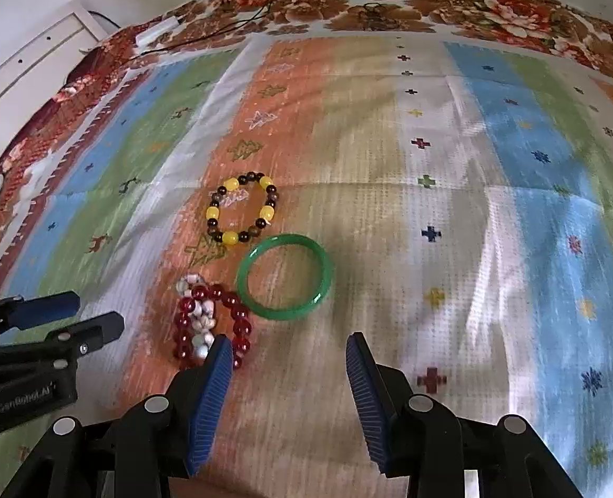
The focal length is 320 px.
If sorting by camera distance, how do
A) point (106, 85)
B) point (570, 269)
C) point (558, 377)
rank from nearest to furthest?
point (558, 377)
point (570, 269)
point (106, 85)

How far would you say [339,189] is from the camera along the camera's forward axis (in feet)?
0.949

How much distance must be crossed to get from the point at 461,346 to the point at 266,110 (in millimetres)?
353

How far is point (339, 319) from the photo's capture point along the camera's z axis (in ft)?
0.729

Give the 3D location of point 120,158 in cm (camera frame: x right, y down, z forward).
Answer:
(-26.7, -13.5, 39.9)

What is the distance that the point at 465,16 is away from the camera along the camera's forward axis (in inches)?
20.71

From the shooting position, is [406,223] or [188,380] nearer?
[188,380]

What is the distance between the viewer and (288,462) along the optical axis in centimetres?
16.8

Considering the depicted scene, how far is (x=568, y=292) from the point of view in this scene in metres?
0.195

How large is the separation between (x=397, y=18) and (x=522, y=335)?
67.1 cm

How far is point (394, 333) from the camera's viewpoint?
20.9 cm

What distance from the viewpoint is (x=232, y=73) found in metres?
0.482

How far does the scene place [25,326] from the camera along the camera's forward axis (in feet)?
0.477

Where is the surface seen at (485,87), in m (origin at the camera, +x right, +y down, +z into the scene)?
(0.255, -0.233, 0.366)

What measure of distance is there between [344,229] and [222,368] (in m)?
0.183

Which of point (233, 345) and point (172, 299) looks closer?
point (233, 345)

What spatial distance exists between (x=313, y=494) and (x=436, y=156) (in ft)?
1.000

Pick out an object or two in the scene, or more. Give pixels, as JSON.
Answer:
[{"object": "white cabinet", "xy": [6, 74]}, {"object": "green bangle", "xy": [285, 276]}, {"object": "white bead bracelet", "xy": [200, 319]}, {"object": "yellow-and-dark bead bracelet", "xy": [243, 208]}, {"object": "red bead bracelet", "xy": [237, 325]}]
